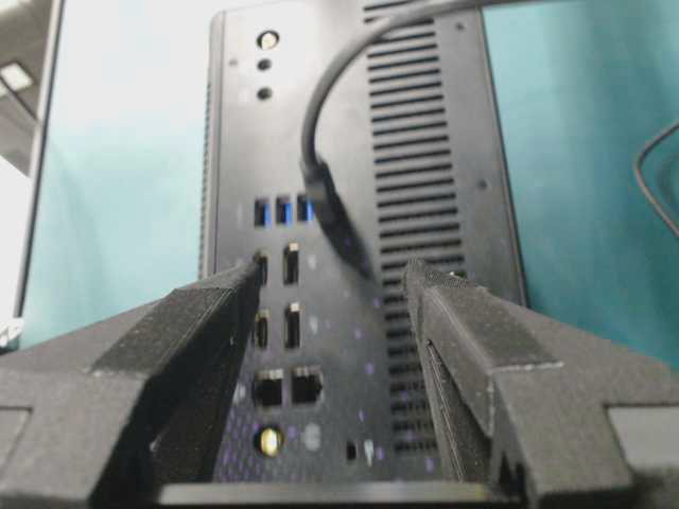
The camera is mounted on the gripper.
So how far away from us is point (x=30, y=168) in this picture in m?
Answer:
0.525 metres
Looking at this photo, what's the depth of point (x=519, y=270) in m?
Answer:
0.231 metres
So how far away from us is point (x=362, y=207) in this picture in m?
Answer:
0.253 metres
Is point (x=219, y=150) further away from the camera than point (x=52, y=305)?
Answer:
no
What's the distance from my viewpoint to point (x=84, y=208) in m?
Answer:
0.503 metres
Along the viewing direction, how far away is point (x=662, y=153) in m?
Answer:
0.443 metres
